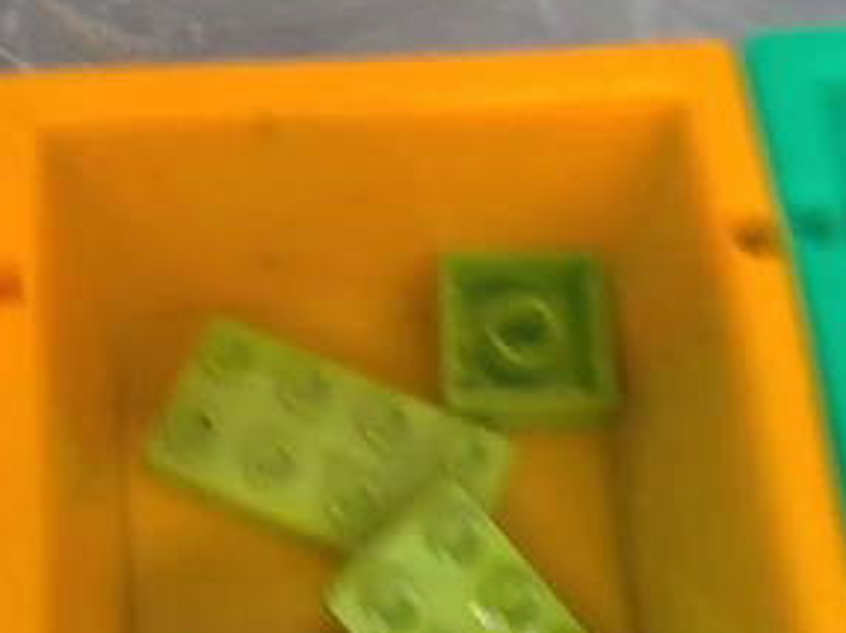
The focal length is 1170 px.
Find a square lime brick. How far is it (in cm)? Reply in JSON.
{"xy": [528, 320], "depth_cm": 22.5}
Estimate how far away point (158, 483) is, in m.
0.231
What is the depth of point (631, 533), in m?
0.224
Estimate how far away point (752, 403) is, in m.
0.169
